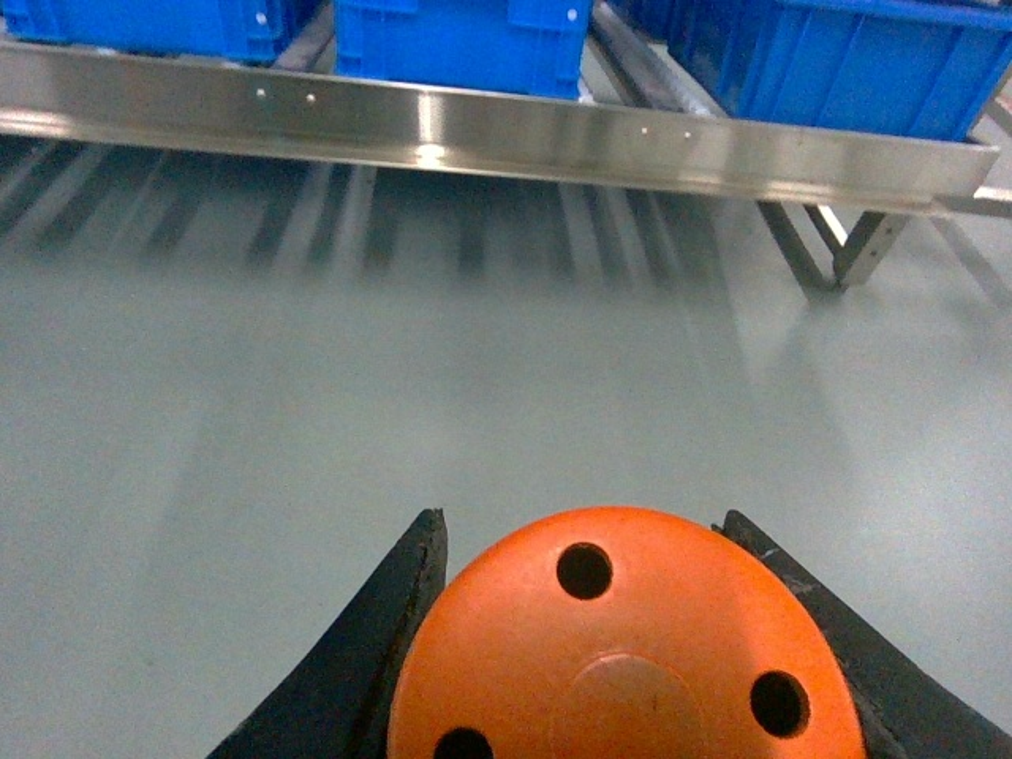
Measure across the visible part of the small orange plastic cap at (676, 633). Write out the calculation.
Actual span ≈ 4.5 cm
Edges: (418, 633), (819, 633)
Span in pixels = 819 − 418 = 401 px
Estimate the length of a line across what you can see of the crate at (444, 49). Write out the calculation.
Actual span ≈ 30.0 cm
Edges: (339, 49), (582, 49)
Span in pixels = 582 − 339 = 243 px
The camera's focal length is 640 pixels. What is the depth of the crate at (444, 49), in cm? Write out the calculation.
Distance from the camera = focal length × actual span ÷ span in pixels = 640 × 30.0 ÷ 243 = 79.0 cm
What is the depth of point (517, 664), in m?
0.063
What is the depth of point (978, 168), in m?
0.883
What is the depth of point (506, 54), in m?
0.794
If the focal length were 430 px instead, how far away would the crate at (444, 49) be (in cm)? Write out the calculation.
Distance from the camera = focal length × actual span ÷ span in pixels = 430 × 30.0 ÷ 243 = 53.1 cm
